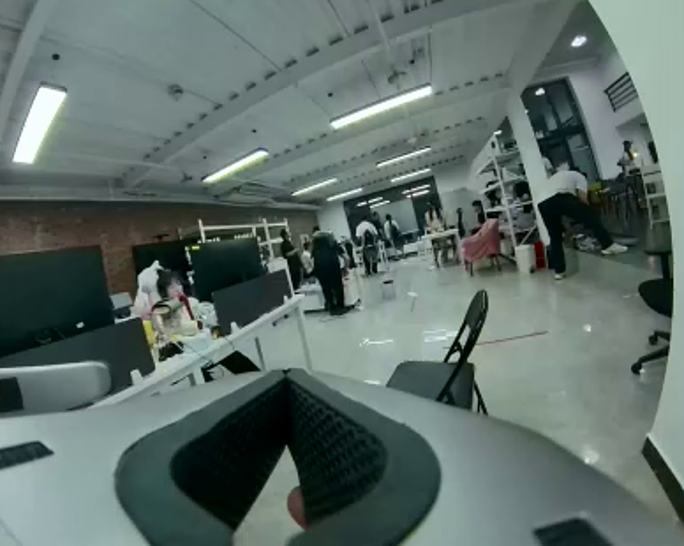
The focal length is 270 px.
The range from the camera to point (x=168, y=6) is 94.2 cm.
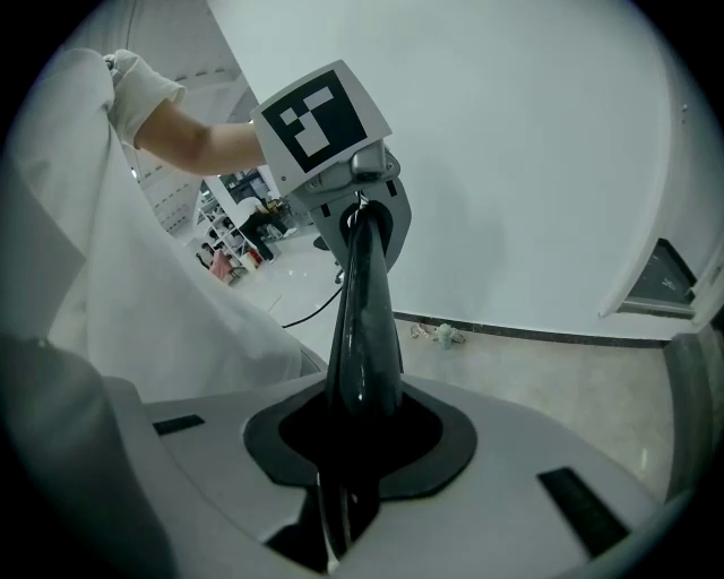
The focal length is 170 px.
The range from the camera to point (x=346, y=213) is 16.9 cm.
